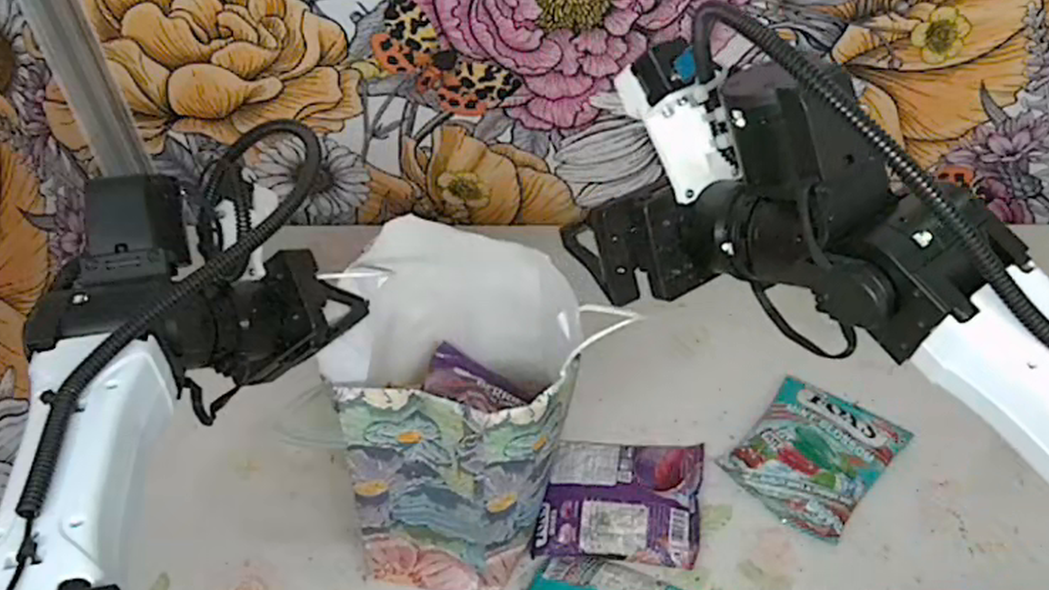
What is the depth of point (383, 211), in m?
1.263
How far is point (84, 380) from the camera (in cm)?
55.2
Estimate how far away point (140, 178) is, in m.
0.666
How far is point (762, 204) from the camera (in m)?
0.612
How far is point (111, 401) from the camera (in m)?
0.556
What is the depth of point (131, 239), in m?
0.664
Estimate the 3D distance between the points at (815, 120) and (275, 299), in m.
0.416
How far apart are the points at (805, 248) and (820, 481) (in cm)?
49.2
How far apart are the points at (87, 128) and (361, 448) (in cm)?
55.6
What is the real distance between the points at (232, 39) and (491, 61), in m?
0.258
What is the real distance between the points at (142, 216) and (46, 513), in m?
0.234
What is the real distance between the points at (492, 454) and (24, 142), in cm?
57.5
